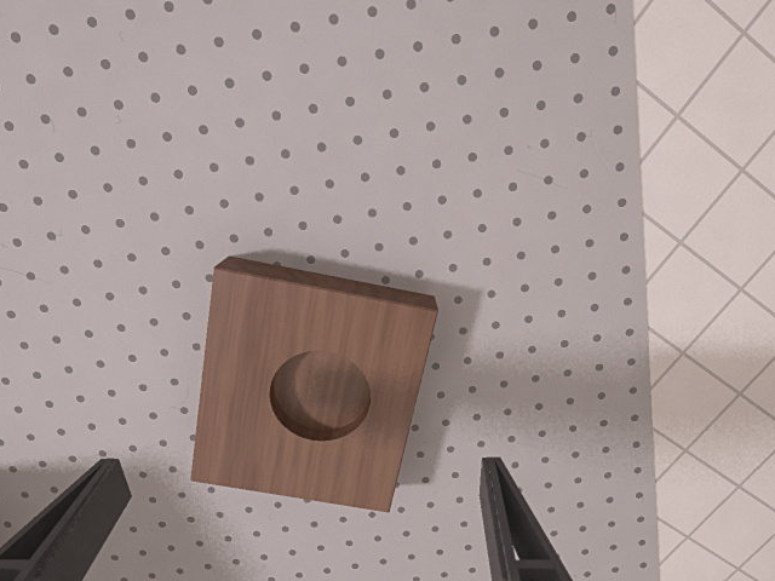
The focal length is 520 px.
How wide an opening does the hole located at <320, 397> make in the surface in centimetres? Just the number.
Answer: 3
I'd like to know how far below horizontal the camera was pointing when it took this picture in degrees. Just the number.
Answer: 73
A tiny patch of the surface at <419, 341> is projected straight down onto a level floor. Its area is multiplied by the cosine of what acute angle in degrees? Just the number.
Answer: 0
